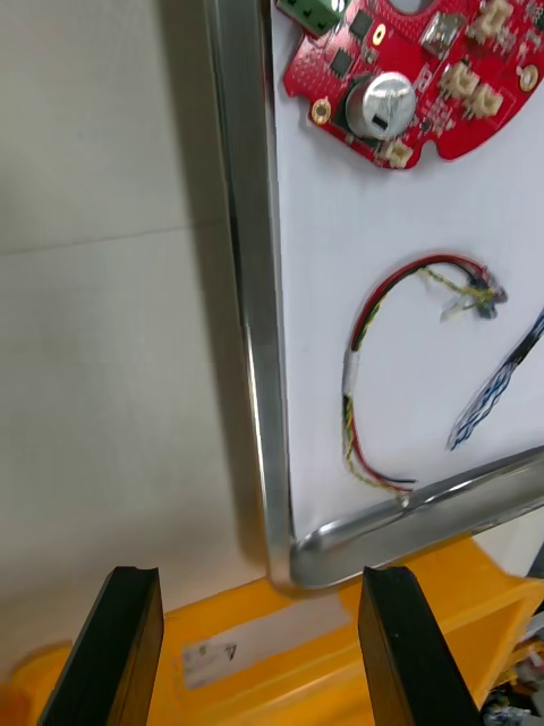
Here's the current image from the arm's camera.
nearest pick (pixel x=372, y=538, pixel x=34, y=355) - pixel x=34, y=355
pixel x=28, y=199 z distance from camera - 5.0 inches
measured depth of pixel x=526, y=602 - 10.5 inches
estimated depth of pixel x=142, y=294 - 6.1 inches
nearest to cam (pixel x=152, y=237|pixel x=486, y=514) - pixel x=152, y=237
